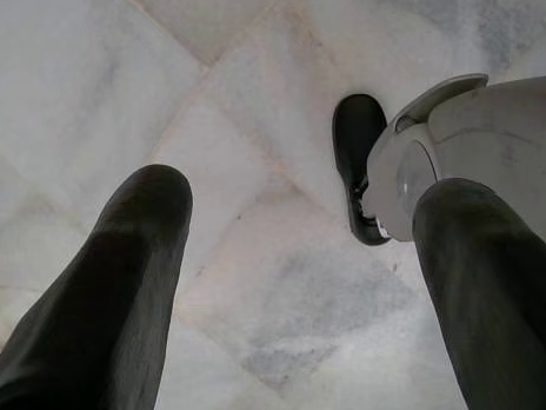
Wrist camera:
[INFO] the spot at (202,355) z-depth (centimeters): 67.7
[INFO] measured distance the spot at (205,161) to the spot at (273,78) (centimeters): 13.9
[INFO] Euclidean distance the spot at (82,196) to the spot at (361,114) (centimeters): 38.5
